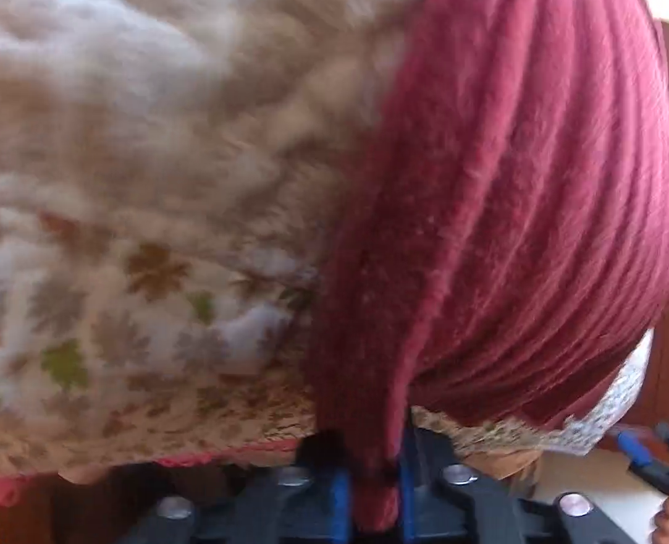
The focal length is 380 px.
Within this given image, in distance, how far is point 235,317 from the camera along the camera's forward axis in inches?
3.27

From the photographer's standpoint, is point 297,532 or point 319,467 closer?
point 297,532

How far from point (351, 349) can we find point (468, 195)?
0.045 metres

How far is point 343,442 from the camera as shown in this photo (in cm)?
9.4

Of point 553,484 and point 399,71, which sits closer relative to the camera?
point 399,71

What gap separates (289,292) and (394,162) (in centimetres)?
3.7

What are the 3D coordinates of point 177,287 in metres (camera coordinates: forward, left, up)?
(0.072, 0.032, -0.003)

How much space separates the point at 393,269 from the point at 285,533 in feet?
0.193

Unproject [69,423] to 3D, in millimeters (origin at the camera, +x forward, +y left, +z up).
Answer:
(76, 72, -37)

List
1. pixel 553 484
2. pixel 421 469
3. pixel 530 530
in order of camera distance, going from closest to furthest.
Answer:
1. pixel 530 530
2. pixel 421 469
3. pixel 553 484

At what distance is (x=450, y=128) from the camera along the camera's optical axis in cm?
6.8

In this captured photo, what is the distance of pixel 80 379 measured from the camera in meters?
0.070

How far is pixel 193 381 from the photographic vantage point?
3.48 inches

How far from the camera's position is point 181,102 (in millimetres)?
56

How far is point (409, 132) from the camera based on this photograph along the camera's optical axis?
72 millimetres

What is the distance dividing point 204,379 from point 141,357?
0.062ft

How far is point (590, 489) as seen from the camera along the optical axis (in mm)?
901

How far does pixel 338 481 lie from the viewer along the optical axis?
0.248ft

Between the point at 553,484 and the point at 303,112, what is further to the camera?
the point at 553,484

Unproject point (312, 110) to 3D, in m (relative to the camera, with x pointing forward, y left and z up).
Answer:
(0.067, 0.005, 0.030)

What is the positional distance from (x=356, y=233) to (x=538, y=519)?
0.247 ft

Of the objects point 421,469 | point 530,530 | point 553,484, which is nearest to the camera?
point 530,530

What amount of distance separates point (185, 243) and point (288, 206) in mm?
22
